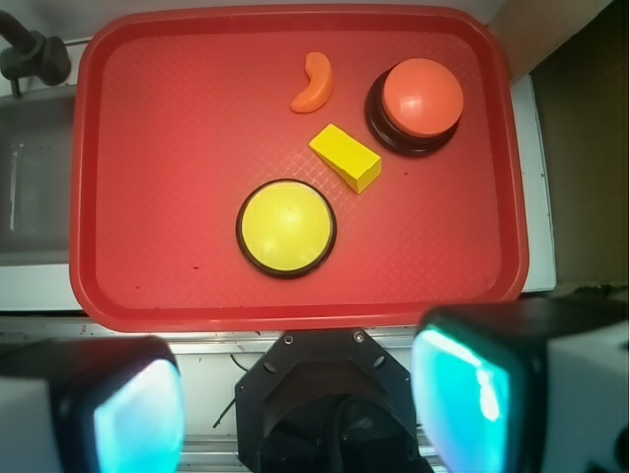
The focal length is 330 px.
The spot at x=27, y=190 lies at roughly 32 cm from the camera.
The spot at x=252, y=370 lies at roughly 26 cm from the camera.
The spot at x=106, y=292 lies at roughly 30 cm from the camera.
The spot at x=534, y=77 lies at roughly 32 cm from the camera.
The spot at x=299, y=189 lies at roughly 27 cm from the camera.
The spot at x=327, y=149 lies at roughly 30 cm from the camera.
